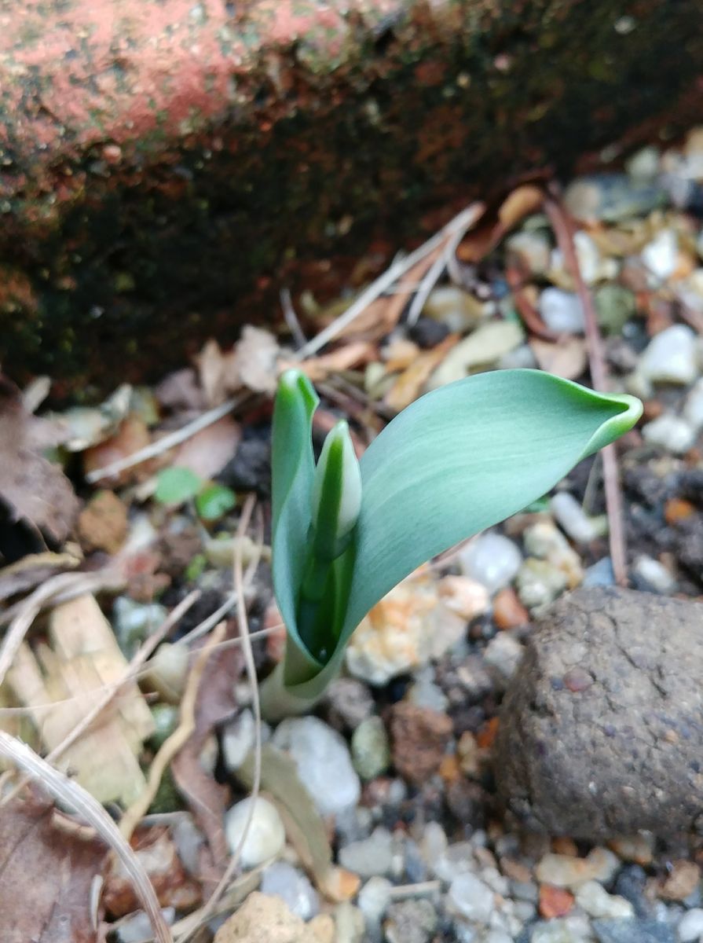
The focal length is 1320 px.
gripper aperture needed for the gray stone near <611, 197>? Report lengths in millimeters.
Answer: 11 mm.
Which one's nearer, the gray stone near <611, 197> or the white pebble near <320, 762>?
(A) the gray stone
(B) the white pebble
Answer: (B) the white pebble
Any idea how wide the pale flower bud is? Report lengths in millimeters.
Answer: 7 mm.
